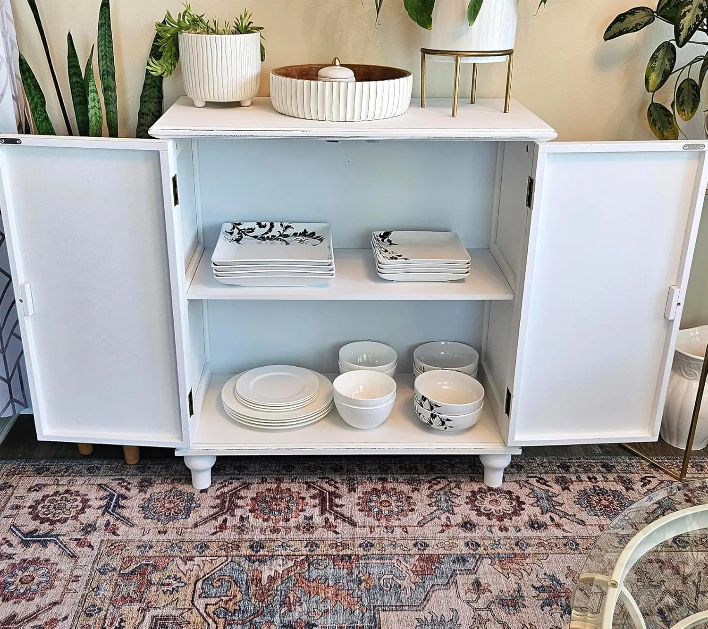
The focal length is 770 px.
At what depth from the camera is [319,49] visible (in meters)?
2.01

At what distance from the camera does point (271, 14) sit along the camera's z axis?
197 cm

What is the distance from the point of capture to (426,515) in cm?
197

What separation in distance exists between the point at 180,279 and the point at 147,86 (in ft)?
1.75

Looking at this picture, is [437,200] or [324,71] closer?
[324,71]

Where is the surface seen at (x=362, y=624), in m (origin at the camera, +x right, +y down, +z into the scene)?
(0.02, 0.65, 1.63)

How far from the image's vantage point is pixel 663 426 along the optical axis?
2.29 m

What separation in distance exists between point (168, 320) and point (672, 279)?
122 centimetres

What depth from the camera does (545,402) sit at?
198 cm

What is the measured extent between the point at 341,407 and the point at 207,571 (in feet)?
1.74

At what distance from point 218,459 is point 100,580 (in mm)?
515

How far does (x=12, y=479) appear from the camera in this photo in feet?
6.82

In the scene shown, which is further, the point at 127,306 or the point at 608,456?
the point at 608,456

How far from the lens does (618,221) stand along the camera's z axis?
1804 millimetres

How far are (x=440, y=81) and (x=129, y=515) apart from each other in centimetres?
140

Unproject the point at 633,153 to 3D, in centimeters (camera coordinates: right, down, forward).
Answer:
(63, -36, 174)

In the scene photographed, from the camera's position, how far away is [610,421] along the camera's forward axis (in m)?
2.02

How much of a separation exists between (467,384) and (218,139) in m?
0.96

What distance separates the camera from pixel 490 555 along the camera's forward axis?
6.02ft

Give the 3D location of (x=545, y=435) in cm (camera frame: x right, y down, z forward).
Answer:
(50, 32, 201)
